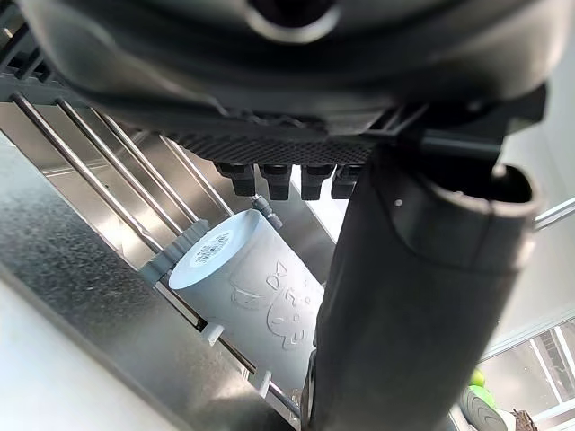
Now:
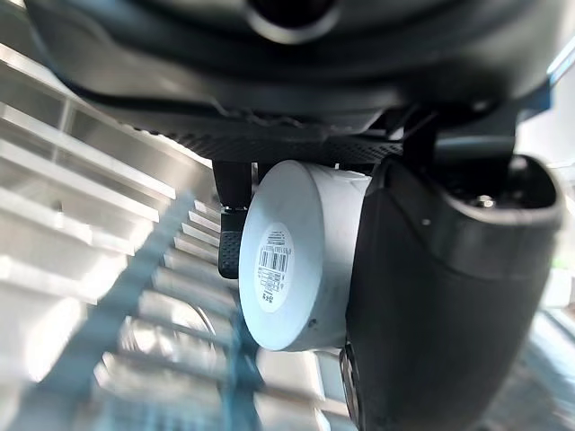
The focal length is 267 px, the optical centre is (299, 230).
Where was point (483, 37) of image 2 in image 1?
on the gripper
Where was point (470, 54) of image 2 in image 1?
on the gripper
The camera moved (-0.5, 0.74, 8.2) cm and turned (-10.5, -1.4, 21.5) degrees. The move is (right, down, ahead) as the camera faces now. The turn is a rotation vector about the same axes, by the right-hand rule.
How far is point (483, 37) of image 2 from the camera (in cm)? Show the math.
Same point in image 1: it moves with the camera, so can't triangulate
Estimated depth: about 3.6 cm
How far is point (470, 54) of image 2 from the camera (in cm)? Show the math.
Same point in image 1: it moves with the camera, so can't triangulate
Estimated depth: about 3.8 cm
